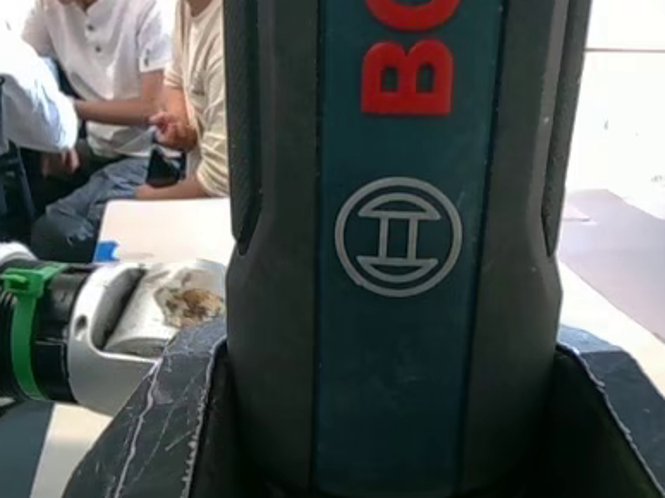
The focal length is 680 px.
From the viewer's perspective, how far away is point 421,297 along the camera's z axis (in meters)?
0.063

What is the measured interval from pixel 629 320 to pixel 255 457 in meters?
0.469

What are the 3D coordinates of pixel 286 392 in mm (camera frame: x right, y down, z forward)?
(-5, 15, 69)

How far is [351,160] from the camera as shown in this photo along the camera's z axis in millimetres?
61

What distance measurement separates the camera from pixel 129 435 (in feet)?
0.211

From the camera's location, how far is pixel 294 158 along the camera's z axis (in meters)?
0.062

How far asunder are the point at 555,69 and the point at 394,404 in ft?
0.115

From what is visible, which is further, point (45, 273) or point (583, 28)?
point (45, 273)

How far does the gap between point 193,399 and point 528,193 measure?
0.038 metres

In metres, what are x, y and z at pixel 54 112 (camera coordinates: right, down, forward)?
(-0.549, -0.269, 1.319)

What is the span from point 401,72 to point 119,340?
212 millimetres

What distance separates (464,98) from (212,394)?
38mm

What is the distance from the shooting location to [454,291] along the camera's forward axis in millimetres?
63

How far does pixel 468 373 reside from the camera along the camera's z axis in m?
0.066

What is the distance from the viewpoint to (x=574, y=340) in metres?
0.079

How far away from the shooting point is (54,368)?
9.85 inches

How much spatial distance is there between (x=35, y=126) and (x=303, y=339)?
4.553ft

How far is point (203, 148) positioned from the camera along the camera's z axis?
112.8 cm

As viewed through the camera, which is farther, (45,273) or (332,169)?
(45,273)

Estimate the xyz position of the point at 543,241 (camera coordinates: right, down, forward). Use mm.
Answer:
(20, -1, 64)
